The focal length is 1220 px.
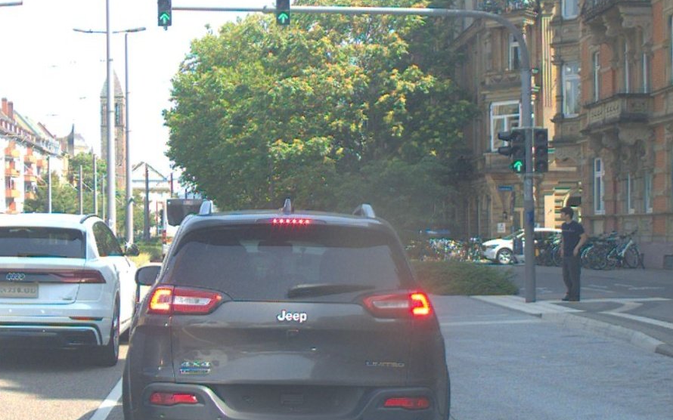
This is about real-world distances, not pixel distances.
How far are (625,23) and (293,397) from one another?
35655 millimetres

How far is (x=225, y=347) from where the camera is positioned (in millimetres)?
6286

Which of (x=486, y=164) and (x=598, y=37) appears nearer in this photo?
(x=598, y=37)

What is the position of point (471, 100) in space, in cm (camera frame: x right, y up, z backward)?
(749, 584, -6910)

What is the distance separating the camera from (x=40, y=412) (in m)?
10.2

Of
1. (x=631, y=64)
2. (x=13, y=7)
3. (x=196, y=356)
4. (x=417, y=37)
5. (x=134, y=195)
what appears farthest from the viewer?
(x=417, y=37)

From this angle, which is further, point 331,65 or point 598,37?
point 331,65

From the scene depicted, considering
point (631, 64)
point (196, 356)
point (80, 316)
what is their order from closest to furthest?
point (196, 356) → point (80, 316) → point (631, 64)

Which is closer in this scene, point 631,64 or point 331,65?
point 631,64

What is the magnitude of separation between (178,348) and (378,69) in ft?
189

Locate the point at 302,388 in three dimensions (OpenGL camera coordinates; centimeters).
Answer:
(-18, -88, -632)

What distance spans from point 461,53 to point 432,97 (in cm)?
317

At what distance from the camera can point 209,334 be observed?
6.30 metres

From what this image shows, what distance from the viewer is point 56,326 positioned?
12.7 metres

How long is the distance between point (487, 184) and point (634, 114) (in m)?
24.0

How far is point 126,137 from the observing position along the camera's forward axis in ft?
178

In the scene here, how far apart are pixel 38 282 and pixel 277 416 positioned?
6.92m

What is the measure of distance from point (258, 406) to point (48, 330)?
6853mm

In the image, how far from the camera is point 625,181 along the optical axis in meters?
43.3

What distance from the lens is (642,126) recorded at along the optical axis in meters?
40.0

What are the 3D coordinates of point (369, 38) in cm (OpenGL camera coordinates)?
(182, 926, -6954)

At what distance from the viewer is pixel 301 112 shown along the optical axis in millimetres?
70243

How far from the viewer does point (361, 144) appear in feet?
222
